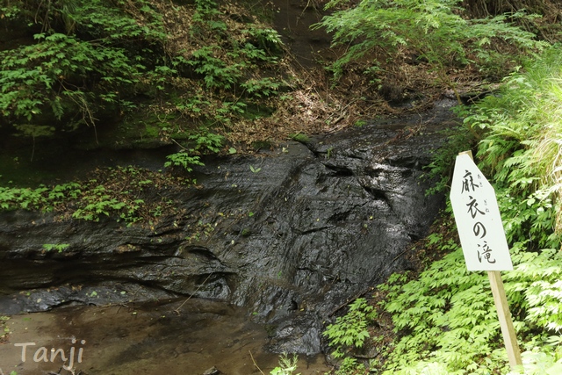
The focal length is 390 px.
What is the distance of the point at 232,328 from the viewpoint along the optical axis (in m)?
5.84

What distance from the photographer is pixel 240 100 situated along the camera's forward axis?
9383mm

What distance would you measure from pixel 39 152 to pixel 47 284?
2492 mm

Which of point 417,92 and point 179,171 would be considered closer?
point 179,171

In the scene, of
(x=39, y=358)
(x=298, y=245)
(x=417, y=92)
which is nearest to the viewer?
(x=39, y=358)

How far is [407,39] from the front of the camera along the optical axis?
5.48 metres

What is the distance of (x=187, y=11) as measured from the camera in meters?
10.3

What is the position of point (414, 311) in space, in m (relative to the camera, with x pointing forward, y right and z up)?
(4.34, 1.47, -1.37)

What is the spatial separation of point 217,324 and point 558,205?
4.64 metres

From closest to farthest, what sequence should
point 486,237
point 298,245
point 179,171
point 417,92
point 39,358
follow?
point 486,237, point 39,358, point 298,245, point 179,171, point 417,92

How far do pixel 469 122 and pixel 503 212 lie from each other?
5.42 ft

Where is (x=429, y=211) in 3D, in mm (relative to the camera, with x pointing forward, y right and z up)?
(6121, 2315, -369)

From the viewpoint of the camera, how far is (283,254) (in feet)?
22.0

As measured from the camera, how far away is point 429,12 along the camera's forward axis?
194 inches

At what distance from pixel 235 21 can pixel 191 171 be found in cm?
517

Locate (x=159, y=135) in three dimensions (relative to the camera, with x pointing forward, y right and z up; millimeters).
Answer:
(8031, -2482, 1057)

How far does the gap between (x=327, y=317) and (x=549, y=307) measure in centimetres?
301

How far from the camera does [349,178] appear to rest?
7.25 metres

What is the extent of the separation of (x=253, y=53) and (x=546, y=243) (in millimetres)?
8388

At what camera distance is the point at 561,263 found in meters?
3.15

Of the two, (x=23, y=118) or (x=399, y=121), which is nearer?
(x=23, y=118)

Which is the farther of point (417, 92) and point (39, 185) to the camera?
point (417, 92)

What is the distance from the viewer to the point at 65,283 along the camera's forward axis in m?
6.61
